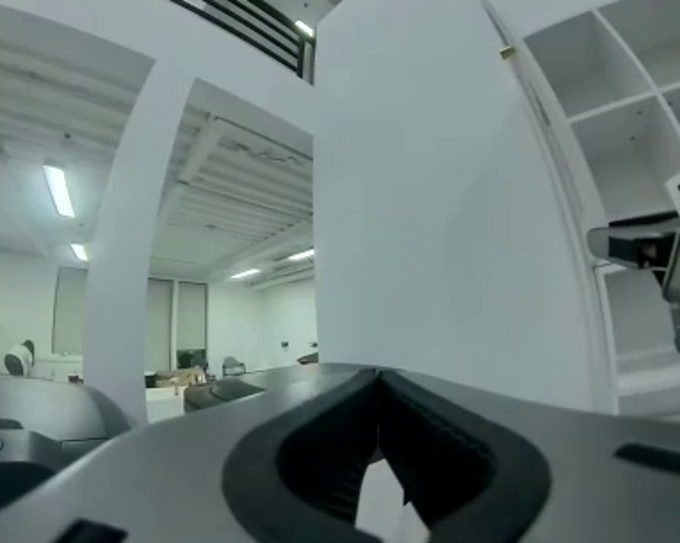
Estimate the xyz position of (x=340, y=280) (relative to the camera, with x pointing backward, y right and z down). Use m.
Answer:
(-1.286, 0.003, 0.043)

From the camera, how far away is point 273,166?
2.349m

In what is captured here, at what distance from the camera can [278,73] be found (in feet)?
4.724

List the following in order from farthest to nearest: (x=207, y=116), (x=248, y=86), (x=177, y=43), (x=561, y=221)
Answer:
1. (x=207, y=116)
2. (x=248, y=86)
3. (x=177, y=43)
4. (x=561, y=221)

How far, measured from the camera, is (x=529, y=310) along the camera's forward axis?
2.183 ft

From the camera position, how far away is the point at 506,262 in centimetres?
72.4

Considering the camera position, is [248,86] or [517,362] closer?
[517,362]

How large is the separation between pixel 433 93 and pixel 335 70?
95.0 centimetres

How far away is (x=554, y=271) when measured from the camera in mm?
616

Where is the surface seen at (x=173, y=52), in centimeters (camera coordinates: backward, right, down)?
(-97.1, -85.5, -102.6)

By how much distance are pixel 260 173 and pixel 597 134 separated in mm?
2509

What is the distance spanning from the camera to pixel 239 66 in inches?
48.87

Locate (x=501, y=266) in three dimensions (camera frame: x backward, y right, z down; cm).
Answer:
(-73.8, 49.2, -0.7)

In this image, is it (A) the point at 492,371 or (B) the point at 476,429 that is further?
(A) the point at 492,371

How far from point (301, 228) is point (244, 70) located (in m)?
2.613

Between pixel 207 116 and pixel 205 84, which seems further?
pixel 207 116

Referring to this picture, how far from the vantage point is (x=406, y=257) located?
3.306 feet

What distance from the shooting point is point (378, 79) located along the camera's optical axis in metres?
1.212

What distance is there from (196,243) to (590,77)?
15.031 ft

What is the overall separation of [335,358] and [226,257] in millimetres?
4097

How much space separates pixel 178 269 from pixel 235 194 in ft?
10.591

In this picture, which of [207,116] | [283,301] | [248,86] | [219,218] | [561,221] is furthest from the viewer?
[283,301]

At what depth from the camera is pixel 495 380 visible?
0.724m
